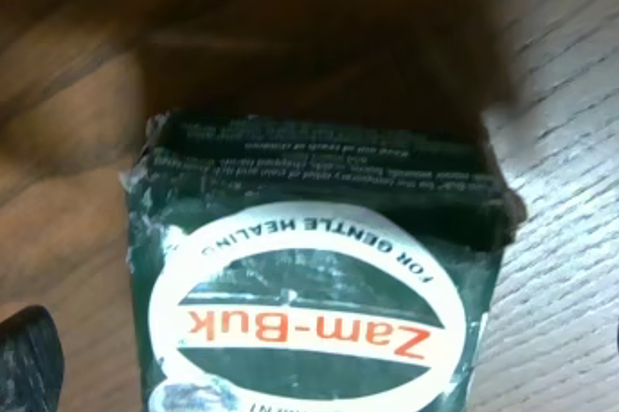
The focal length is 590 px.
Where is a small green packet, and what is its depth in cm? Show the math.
Location: (324, 232)
Endpoints: (128, 266), (488, 302)
Size in the image = √((488 - 128)² + (302 - 266)²) = 362 px
Real size ≈ 6.1 cm
Distance from the camera = focal length · real size / size in the image = 590 · 6.1 / 362 = 9.9 cm
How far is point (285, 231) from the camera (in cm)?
9.5
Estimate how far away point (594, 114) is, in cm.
11.1
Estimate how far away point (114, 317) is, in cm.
13.6
